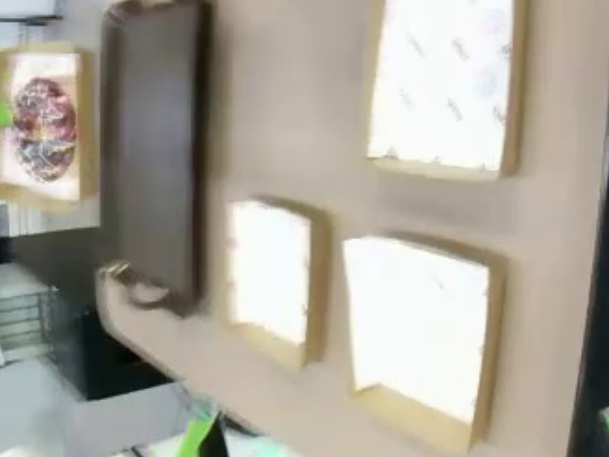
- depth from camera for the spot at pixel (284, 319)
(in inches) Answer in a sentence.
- The distance between the lens and the spot at pixel (284, 319) is 25.1 in.
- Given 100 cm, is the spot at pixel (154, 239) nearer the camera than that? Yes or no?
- yes
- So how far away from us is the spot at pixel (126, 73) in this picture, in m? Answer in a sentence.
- Along the camera's viewing axis, the spot at pixel (126, 73) is 0.903 m out.
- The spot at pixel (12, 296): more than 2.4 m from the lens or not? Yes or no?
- no
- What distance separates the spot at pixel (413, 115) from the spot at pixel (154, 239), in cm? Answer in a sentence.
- The 3D distance between the spot at pixel (413, 115) and the spot at pixel (154, 239) comes to 47.1 cm.
